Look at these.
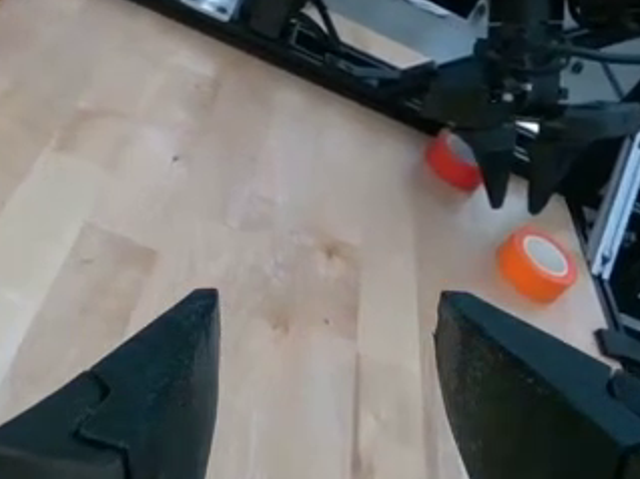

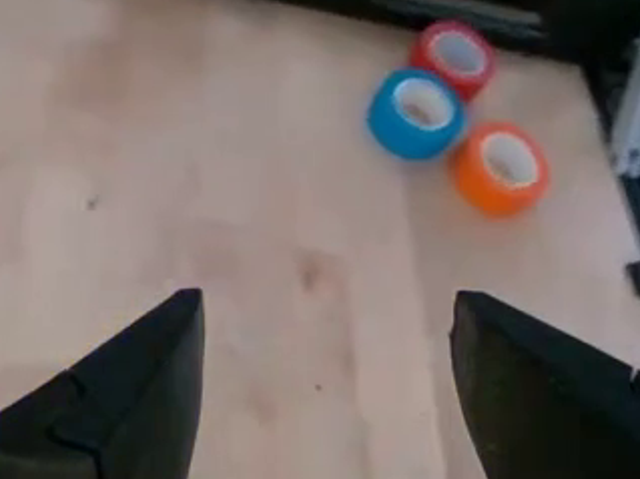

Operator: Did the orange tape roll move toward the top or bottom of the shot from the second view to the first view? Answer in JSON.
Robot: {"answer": "bottom"}
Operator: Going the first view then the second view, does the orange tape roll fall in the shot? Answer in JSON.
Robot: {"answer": "no"}
